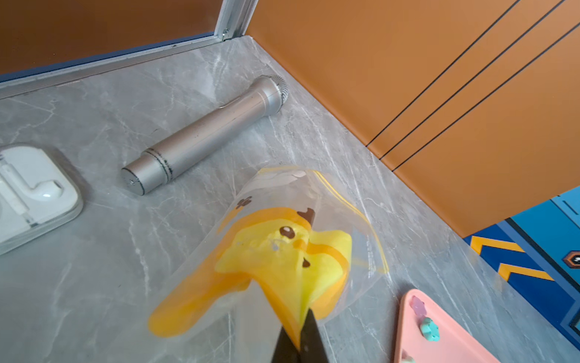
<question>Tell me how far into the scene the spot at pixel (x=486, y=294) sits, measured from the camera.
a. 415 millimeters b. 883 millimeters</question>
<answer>a.</answer>
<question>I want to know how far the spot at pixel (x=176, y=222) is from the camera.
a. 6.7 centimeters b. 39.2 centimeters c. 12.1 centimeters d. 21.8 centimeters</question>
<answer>d.</answer>
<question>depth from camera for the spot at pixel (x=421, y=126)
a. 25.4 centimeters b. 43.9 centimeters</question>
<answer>b.</answer>
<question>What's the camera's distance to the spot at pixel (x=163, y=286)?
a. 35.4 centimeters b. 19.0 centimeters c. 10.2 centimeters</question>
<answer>b.</answer>
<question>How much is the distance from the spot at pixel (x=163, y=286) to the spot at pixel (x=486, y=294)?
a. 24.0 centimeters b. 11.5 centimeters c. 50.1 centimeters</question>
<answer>c.</answer>
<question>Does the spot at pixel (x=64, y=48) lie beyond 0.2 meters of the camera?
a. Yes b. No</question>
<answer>a.</answer>
